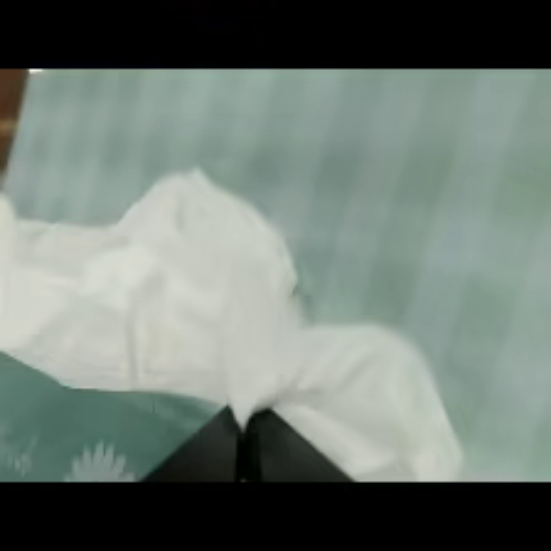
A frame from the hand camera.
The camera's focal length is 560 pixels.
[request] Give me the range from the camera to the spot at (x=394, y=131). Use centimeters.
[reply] 47.3
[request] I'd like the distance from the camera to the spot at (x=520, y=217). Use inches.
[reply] 16.2
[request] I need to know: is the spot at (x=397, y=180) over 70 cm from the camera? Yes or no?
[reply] no
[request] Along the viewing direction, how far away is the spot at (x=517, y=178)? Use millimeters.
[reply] 411
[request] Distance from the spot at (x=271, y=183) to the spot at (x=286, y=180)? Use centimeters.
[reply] 1.8
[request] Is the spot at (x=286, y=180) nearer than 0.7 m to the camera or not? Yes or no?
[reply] yes
